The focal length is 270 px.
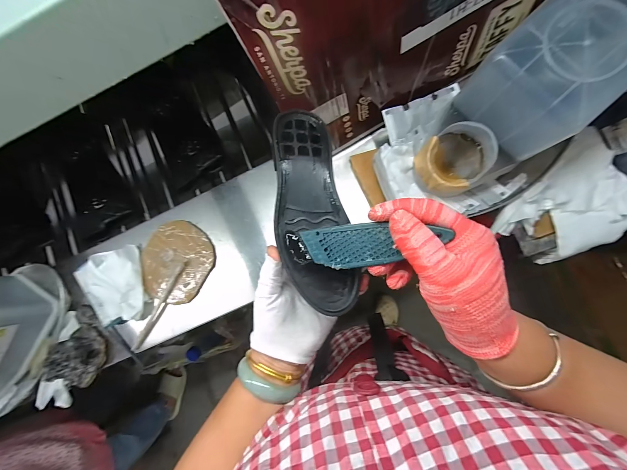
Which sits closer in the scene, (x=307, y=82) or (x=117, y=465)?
(x=307, y=82)

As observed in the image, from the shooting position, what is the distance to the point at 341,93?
0.37 meters

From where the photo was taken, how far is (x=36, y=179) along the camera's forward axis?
0.55 meters

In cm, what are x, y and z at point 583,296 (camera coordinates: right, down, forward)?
(85.9, 19.5, 85.6)

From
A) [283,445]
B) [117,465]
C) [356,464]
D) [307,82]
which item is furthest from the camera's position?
[117,465]

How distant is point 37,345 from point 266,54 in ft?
2.26

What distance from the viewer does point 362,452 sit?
186mm

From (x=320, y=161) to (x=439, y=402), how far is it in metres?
0.23

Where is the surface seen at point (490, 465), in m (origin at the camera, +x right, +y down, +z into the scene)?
(0.109, 0.142, 0.166)

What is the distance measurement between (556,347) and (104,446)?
4.172 feet

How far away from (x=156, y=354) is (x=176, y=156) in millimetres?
677

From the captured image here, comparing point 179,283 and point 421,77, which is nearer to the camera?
point 421,77

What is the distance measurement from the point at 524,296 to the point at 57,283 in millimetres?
1432

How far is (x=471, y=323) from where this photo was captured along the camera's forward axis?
7.33 inches

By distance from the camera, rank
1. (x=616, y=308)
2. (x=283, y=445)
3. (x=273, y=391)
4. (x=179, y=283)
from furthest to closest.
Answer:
(x=616, y=308) → (x=179, y=283) → (x=273, y=391) → (x=283, y=445)

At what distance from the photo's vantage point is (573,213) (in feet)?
1.39

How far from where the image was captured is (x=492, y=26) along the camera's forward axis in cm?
38.0

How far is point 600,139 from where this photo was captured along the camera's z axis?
0.41m

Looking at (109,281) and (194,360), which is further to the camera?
(194,360)

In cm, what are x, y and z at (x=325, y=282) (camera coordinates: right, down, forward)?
(1.2, 4.6, 26.2)

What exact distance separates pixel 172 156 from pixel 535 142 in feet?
2.17

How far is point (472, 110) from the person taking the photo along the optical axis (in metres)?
0.38

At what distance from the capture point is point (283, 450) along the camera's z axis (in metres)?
0.20
